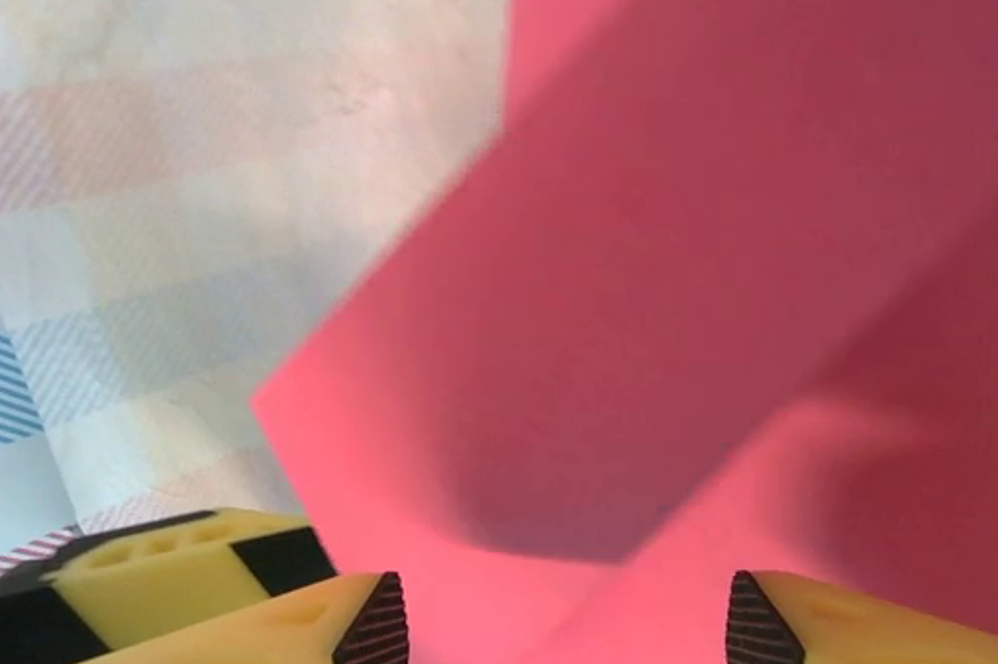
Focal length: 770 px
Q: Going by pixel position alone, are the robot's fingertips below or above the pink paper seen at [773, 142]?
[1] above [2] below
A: [2]
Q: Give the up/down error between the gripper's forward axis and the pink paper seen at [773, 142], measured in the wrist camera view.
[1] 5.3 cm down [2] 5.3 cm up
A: [2]
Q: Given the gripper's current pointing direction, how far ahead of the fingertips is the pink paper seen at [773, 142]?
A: 1.7 cm.
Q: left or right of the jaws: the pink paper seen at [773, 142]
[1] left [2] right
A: [2]
